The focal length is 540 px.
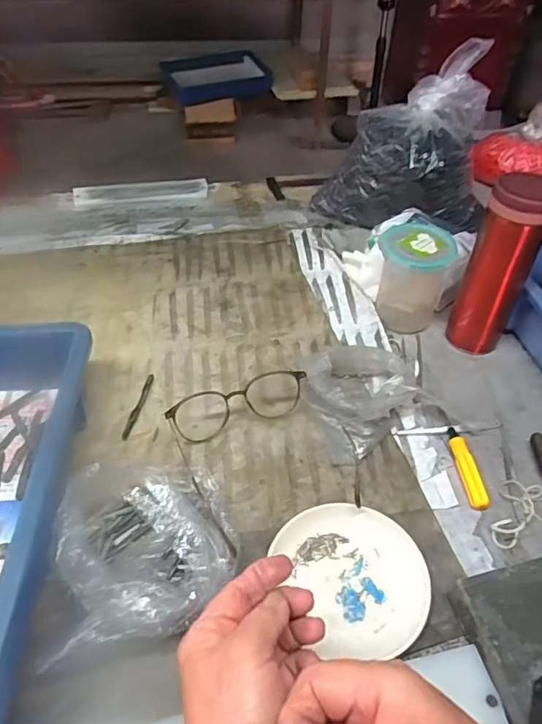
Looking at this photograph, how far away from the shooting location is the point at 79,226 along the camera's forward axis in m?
0.75

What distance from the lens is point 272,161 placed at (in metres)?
2.50

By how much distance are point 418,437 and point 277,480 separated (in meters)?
0.15

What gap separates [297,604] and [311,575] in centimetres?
11.9

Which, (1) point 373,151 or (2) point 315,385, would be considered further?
(1) point 373,151

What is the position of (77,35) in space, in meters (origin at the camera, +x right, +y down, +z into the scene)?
(-0.831, -1.402, 2.340)

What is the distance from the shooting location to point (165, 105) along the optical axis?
2457 millimetres

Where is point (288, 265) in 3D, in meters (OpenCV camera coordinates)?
(0.023, -0.126, 0.713)

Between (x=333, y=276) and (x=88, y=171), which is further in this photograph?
(x=88, y=171)

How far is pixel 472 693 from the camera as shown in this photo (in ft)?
1.19

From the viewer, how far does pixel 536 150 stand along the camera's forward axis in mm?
838

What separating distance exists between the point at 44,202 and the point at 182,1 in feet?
6.13

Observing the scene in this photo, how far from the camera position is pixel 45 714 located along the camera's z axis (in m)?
0.35

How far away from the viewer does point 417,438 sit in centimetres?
52.6

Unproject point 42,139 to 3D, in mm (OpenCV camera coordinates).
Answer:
(-954, -930, 2275)

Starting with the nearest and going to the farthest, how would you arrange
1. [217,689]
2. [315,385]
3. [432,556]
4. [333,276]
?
[217,689], [432,556], [315,385], [333,276]

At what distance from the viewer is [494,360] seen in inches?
23.96

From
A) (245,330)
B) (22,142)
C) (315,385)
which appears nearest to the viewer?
(315,385)

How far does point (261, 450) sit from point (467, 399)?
224 mm

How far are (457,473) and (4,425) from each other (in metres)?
0.42

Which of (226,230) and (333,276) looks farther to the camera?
(226,230)

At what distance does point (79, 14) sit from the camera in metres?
2.28

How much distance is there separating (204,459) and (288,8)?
2583 mm
